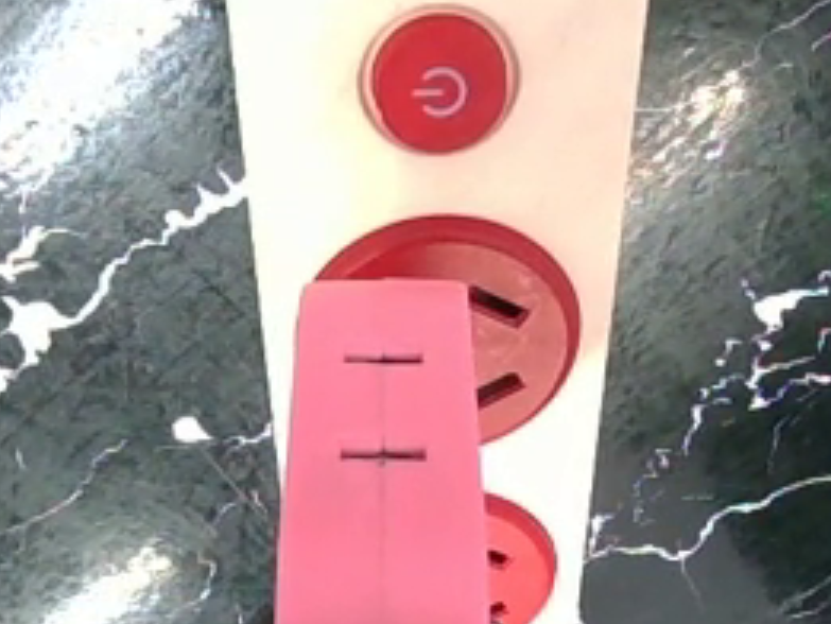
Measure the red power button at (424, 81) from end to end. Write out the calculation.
Physical span ≈ 1.7 cm
Edges: (364, 81), (514, 81)
Span in pixels = 514 − 364 = 150 px
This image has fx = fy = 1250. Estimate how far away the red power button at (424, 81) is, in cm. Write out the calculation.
Depth = focal length × physical span ÷ span in pixels = 1250 × 1.7 ÷ 150 = 14.2 cm
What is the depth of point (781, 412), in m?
0.213
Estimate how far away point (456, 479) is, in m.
0.104
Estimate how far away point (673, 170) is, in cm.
18.0
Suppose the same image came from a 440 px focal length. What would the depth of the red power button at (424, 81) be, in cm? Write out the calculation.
Depth = focal length × physical span ÷ span in pixels = 440 × 1.7 ÷ 150 = 5.0 cm
